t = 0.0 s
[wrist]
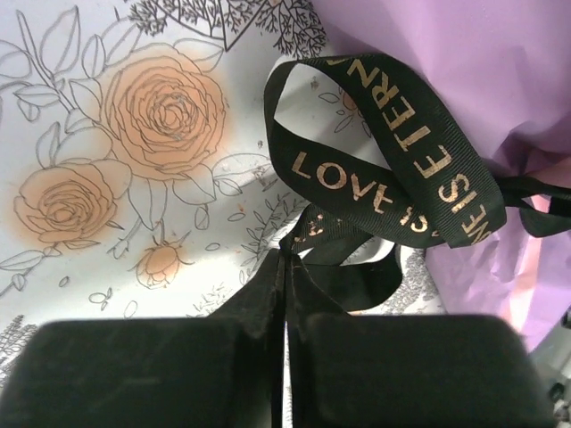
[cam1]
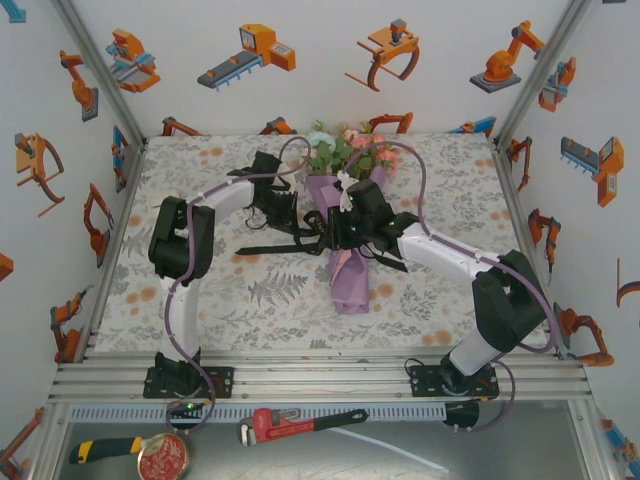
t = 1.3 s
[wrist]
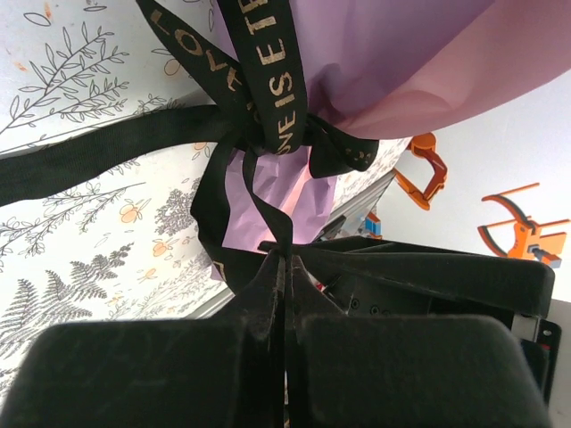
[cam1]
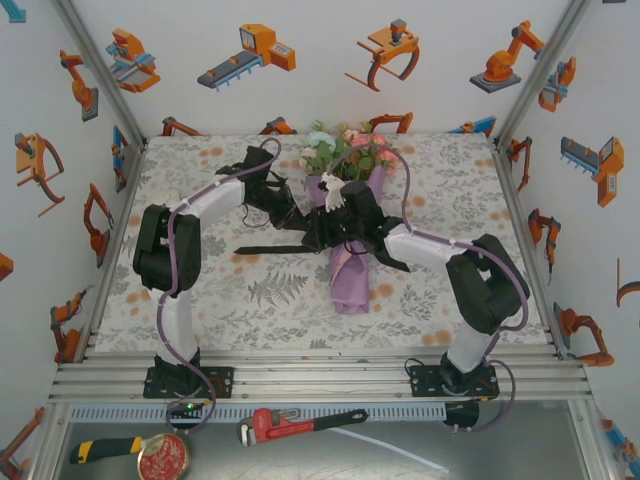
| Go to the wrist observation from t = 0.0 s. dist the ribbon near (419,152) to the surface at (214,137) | 69 mm |
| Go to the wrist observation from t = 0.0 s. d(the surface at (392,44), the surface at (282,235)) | 91 mm |
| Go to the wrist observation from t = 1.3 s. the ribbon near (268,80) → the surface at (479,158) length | 683 mm |
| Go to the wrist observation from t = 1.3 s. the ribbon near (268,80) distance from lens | 127 mm |
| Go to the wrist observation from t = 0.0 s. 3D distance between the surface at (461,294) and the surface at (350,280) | 83 mm |
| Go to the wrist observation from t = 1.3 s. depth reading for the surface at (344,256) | 160 mm |
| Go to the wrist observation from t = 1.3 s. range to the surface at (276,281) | 107 mm |
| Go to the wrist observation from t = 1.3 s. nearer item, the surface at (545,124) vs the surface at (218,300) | the surface at (218,300) |
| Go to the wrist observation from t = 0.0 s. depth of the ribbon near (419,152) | 108 mm |
